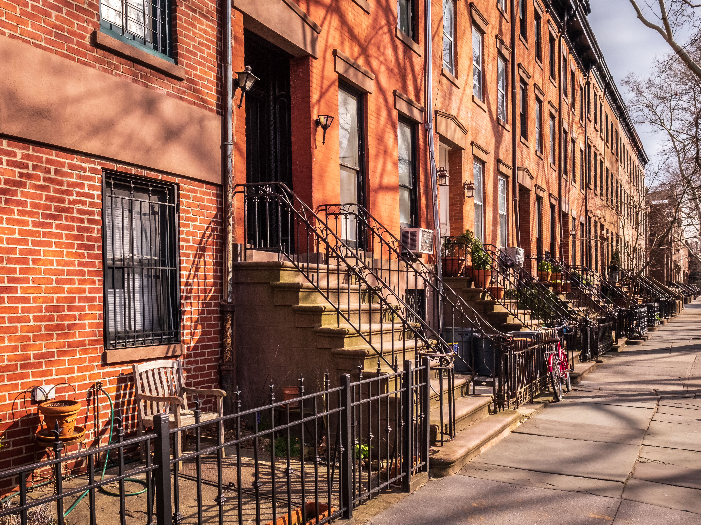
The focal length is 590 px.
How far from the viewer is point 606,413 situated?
7.93m

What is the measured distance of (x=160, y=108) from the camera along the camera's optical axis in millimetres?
5872

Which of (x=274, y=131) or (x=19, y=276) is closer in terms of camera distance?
(x=19, y=276)

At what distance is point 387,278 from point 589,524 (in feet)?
17.5

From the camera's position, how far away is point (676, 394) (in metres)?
9.46

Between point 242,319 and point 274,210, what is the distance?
169 cm

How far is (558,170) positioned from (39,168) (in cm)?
1998

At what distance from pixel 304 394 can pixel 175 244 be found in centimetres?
208

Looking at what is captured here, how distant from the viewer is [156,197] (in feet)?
19.7

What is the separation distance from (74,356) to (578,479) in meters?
4.53

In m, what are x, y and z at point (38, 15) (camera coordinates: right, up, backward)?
(-2.56, 2.03, -4.77)

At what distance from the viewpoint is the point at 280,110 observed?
8717 mm

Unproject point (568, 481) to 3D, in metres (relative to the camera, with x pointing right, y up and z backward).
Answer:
(1.91, -1.93, -5.18)

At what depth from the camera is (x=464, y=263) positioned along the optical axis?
1196cm

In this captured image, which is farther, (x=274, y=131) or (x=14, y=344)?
(x=274, y=131)

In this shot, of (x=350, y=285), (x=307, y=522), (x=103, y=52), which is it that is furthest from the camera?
(x=350, y=285)

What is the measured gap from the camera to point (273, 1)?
7.46m

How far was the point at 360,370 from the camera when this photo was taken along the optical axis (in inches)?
184

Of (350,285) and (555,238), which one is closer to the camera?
(350,285)

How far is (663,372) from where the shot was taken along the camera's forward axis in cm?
1167

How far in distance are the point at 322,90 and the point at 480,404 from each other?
479 cm

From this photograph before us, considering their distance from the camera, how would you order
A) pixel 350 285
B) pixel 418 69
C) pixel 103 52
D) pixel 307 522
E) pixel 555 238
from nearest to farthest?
pixel 307 522 → pixel 103 52 → pixel 350 285 → pixel 418 69 → pixel 555 238

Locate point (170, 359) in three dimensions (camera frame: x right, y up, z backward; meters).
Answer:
(-1.82, -0.98, -5.91)
